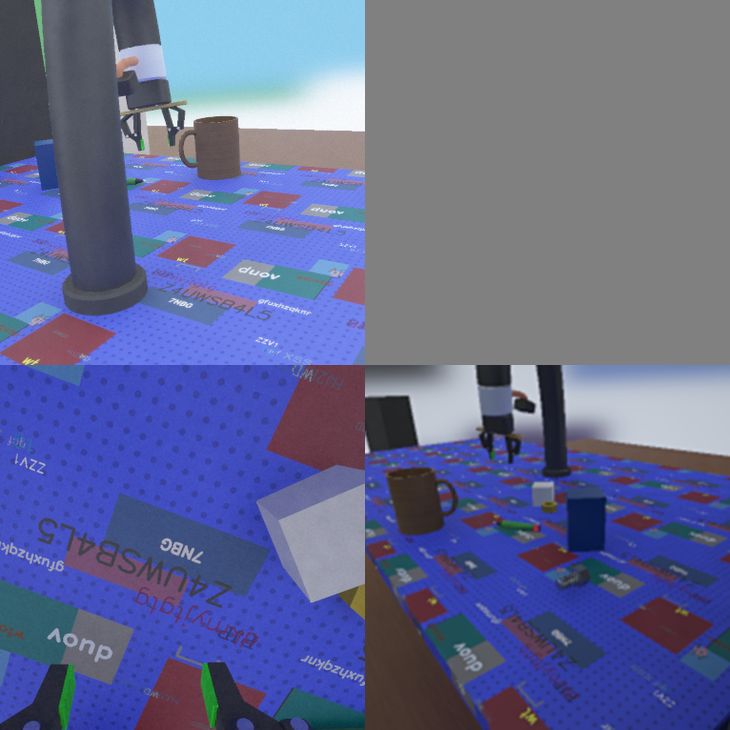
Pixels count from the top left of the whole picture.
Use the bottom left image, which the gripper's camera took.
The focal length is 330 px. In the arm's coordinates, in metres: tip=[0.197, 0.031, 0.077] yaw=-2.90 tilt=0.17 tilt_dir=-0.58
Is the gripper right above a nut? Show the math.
Nut: at (359, 605)
Where the gripper would land: (155, 568)
Error right in the picture ≈ 0.117 m
Error up in the picture ≈ -0.011 m
Picture right, in the arm's axes = (cos(yaw), sin(yaw)) = (cos(-2.90), sin(-2.90)) = (-0.971, -0.239)
Picture up, in the arm's axes = (-sin(yaw), cos(yaw)) = (0.239, -0.971)
Move = error right × picture right + error up × picture up = 0.117 × (-0.971, -0.239) + (-0.011) × (0.239, -0.971) = (-0.116, -0.017) m
Target = tip + move = (0.197, 0.031) + (-0.116, -0.017) = (0.081, 0.014) m
Length of the move = √((-0.116)² + (-0.017)²) = 0.117 m
Lined up (within 0.02 m)? 0.117 ≥ 0.02, so no
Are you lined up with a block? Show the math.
Block: at (329, 530)
Where the gripper would land: (155, 568)
Error right in the picture ≈ 0.080 m
Error up in the picture ≈ 0.040 m
Picture right, in the arm's axes = (cos(yaw), sin(yaw)) = (cos(-2.90), sin(-2.90)) = (-0.971, -0.239)
Picture up, in the arm's axes = (-sin(yaw), cos(yaw)) = (0.239, -0.971)
Move = error right × picture right + error up × picture up = 0.080 × (-0.971, -0.239) + 0.040 × (0.239, -0.971) = (-0.068, -0.058) m
Target = tip + move = (0.197, 0.031) + (-0.068, -0.058) = (0.129, -0.027) m
Length of the move = √((-0.068)² + (-0.058)²) = 0.089 m
Lined up (within 0.02 m)? 0.089 ≥ 0.02, so no
